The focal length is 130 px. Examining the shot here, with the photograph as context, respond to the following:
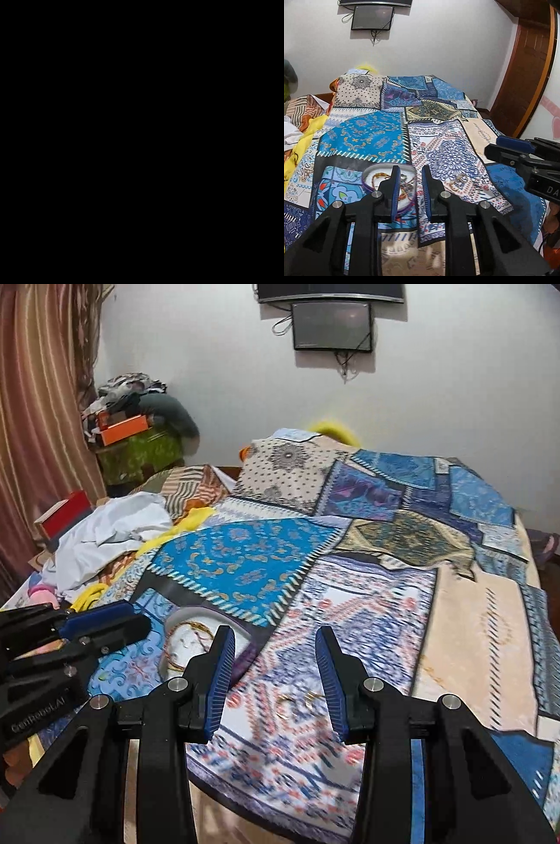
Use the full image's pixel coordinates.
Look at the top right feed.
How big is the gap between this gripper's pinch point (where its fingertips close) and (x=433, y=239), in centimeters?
10.6

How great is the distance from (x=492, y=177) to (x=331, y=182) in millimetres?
326

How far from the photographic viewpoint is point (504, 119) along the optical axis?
176.3 cm

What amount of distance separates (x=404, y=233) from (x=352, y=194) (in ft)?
0.36

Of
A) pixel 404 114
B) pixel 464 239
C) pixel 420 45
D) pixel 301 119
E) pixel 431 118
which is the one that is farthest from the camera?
pixel 420 45

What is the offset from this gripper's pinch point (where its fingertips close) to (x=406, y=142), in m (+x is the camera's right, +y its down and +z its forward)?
(-0.027, -0.021, 0.189)

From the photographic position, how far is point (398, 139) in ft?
1.05

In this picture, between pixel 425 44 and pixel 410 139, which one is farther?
pixel 425 44

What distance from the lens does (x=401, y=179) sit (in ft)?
0.74

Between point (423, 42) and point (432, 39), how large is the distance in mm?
122

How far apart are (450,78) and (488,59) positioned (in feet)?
2.38

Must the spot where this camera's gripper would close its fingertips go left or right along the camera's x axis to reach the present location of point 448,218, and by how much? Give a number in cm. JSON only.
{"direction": "right", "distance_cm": 2.5}

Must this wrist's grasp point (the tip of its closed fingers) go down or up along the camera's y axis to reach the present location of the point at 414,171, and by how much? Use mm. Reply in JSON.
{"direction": "down", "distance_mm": 27}

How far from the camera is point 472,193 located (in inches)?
8.12

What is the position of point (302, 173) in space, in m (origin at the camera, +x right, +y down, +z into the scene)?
(-0.263, 0.082, 0.189)

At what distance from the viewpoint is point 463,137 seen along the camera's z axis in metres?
0.33

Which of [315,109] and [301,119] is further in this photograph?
[315,109]

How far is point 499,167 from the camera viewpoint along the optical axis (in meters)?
0.27

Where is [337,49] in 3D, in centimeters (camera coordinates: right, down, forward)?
(-84.9, -92.8, 90.2)

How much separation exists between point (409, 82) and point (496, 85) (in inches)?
73.67

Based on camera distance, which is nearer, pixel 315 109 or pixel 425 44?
pixel 315 109

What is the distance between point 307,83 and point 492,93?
2.76 meters

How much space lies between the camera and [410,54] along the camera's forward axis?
48.41 inches

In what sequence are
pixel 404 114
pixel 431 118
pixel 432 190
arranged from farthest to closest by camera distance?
pixel 404 114 → pixel 431 118 → pixel 432 190

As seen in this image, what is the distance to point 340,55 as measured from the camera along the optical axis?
3.163 ft

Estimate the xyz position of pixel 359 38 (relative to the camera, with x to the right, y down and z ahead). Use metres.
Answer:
(-0.615, -1.019, 0.920)

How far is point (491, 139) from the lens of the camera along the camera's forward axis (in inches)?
15.77
